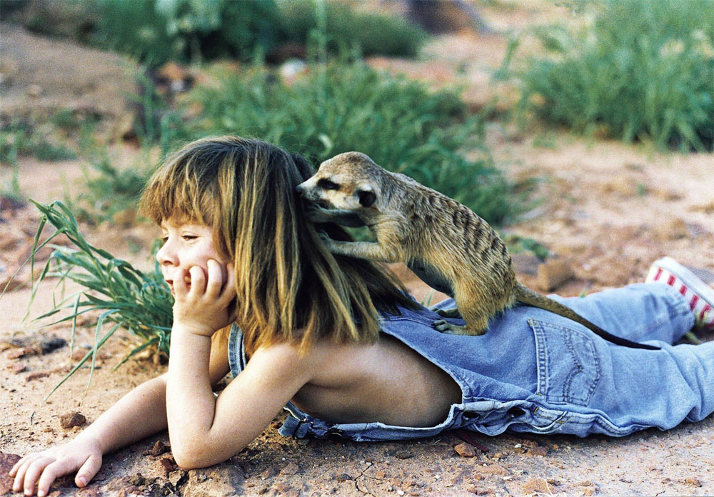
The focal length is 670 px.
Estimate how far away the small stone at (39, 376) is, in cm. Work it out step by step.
Opposite edges: (25, 379), (49, 373)
True size ≈ 8.8 cm
Size in pixels = √((49 − 25)² + (379 − 373)²) = 25 px
Depth = focal length × true size ÷ size in pixels = 670 × 8.8 ÷ 25 = 235.8 cm
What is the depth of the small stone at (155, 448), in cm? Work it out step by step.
Opposite edges: (144, 455), (161, 440)
True size ≈ 6.7 cm
Size in pixels = √((161 − 144)² + (455 − 440)²) = 23 px
Depth = focal length × true size ÷ size in pixels = 670 × 6.7 ÷ 23 = 195.2 cm
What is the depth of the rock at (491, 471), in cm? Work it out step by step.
Opposite edges: (476, 468), (510, 472)
True size ≈ 9.9 cm
Size in pixels = √((510 − 476)² + (472 − 468)²) = 34 px
Depth = focal length × true size ÷ size in pixels = 670 × 9.9 ÷ 34 = 195.1 cm
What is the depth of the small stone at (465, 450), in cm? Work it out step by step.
Opposite edges: (453, 449), (475, 450)
True size ≈ 6.5 cm
Size in pixels = √((475 − 453)² + (450 − 449)²) = 22 px
Depth = focal length × true size ÷ size in pixels = 670 × 6.5 ÷ 22 = 198.0 cm
